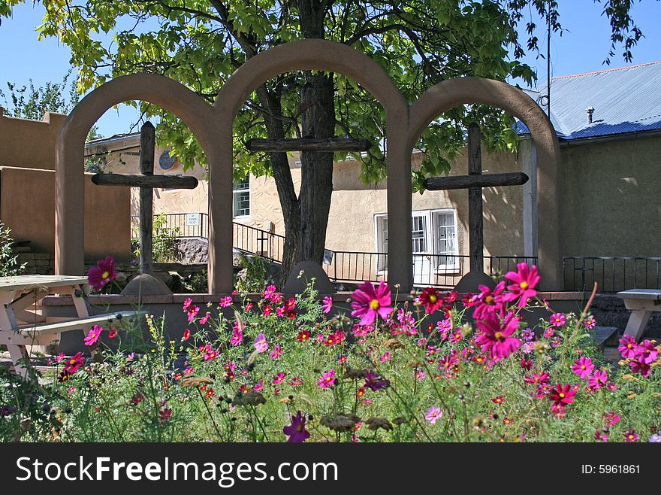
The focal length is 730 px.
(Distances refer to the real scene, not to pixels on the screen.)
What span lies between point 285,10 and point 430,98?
13.1 ft

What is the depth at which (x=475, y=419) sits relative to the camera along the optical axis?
2.35 meters

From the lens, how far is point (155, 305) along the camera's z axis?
727cm

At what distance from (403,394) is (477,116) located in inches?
342

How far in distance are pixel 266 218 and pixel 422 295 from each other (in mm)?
17302

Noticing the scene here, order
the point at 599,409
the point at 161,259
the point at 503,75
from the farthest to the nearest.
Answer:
the point at 161,259, the point at 503,75, the point at 599,409

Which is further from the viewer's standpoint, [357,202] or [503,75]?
[357,202]

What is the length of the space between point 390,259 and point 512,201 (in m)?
9.11

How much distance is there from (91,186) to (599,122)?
410 inches

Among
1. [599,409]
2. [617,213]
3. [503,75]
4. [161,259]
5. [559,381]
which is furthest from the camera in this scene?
[161,259]

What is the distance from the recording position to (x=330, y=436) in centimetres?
304

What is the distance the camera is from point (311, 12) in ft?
34.9

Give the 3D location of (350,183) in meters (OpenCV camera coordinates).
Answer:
(0.50, -1.62, 18.38)

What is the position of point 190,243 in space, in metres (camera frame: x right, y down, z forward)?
(-3.48, -0.10, 18.08)

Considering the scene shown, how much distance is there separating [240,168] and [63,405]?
373 inches

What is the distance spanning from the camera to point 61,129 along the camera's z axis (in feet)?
24.6

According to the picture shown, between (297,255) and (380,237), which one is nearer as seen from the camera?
(297,255)

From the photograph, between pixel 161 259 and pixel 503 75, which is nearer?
pixel 503 75

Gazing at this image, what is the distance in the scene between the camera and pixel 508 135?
10.8 m

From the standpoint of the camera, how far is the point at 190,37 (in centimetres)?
1153

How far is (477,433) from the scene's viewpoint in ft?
9.04

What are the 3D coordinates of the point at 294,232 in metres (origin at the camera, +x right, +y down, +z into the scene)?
(-0.55, -0.24, 11.20)

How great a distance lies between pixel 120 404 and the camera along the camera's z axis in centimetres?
332
